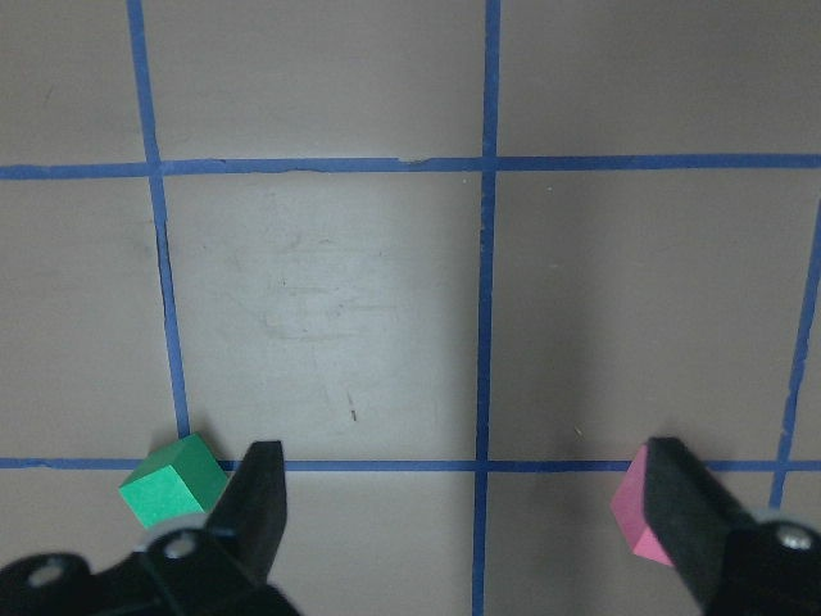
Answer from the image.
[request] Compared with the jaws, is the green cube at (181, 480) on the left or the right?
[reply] Left.
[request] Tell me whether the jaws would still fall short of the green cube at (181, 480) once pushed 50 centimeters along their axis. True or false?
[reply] False.
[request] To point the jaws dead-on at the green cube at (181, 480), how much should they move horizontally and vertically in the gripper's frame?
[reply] Left by 19.1 centimeters; down by 14.2 centimeters.
